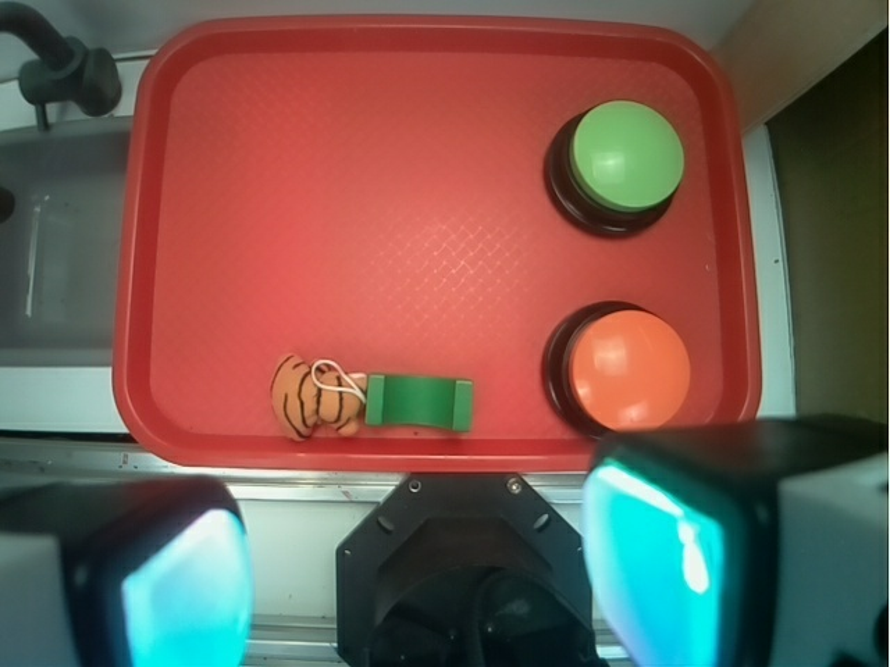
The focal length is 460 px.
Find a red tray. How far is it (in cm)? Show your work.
Location: (349, 181)
Endpoints: (121, 244), (750, 244)
Apparent size = 750 - 121 = 629 px
Actual size ≈ 40.6 cm
Distance from the camera = focal length · actual size / apparent size = 460 · 40.6 / 629 = 29.7 cm
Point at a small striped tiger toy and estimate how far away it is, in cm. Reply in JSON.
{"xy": [309, 395], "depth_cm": 27.3}
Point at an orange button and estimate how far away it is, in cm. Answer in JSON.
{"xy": [629, 368], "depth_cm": 26.0}
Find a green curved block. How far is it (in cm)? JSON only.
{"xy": [417, 403], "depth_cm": 26.9}
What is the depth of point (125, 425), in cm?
27.5
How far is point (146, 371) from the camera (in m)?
0.290
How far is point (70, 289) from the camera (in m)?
0.299
